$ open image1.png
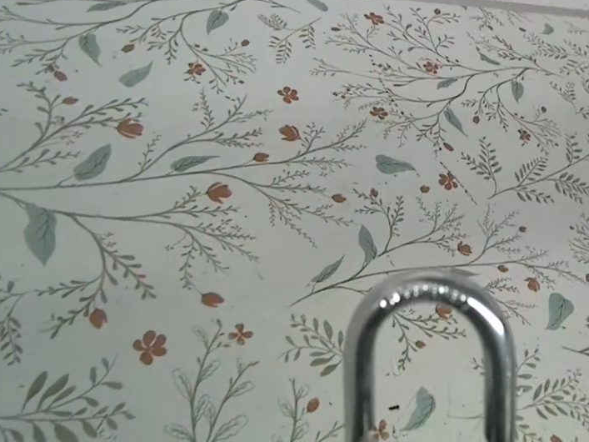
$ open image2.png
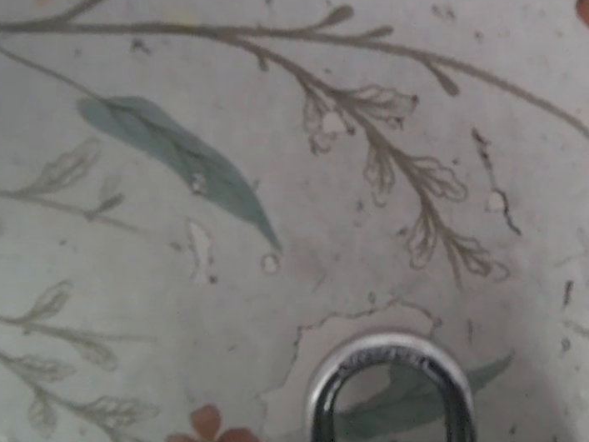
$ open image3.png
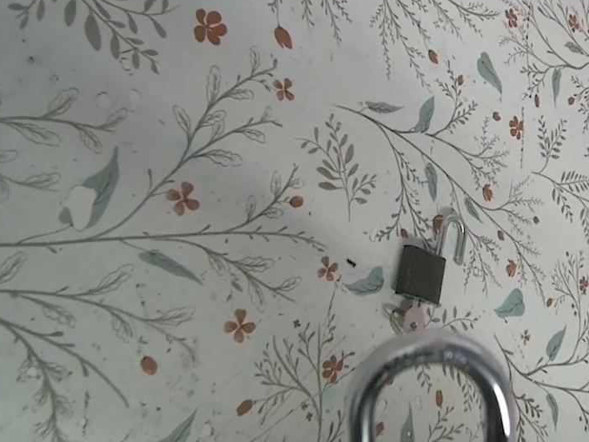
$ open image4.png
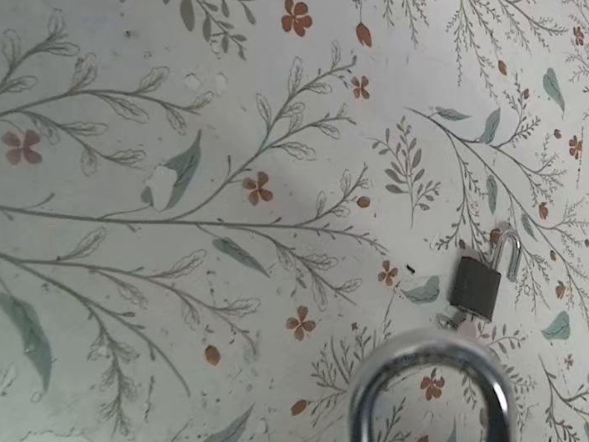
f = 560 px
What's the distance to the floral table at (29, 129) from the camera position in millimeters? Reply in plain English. Estimated at 226 millimeters.
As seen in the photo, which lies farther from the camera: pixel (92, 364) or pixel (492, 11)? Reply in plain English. Probably pixel (492, 11).
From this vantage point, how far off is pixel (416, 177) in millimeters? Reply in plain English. Its depth is about 307 millimeters.
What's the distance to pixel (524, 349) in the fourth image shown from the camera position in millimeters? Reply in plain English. 349 millimeters or so.
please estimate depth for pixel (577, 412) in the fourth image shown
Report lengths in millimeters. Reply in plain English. 378 millimeters or so.
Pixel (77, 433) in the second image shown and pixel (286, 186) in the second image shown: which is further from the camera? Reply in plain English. Pixel (77, 433) in the second image shown sits farther back.
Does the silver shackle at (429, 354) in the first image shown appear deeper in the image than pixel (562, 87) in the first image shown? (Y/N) N
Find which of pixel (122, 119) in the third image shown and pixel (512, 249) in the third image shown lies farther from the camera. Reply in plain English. Pixel (512, 249) in the third image shown, by depth.
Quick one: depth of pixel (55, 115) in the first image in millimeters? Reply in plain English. That's 413 millimeters.
